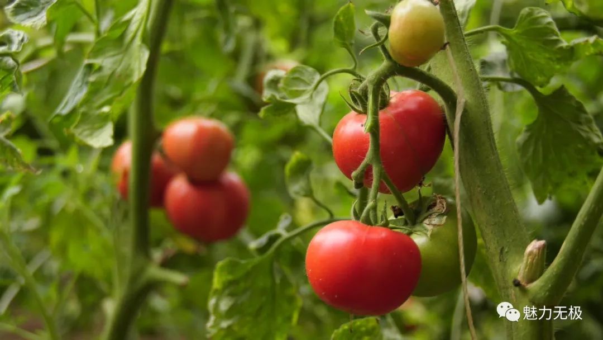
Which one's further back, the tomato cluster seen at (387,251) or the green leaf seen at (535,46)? I think the green leaf.
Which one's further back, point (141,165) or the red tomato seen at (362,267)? I think point (141,165).
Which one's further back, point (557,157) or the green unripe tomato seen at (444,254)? I think point (557,157).
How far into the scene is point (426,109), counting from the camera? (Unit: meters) 0.580 meters or so.
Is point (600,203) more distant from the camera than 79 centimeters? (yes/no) No.
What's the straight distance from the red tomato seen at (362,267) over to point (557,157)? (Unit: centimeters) Straight line: 22.3 centimeters.
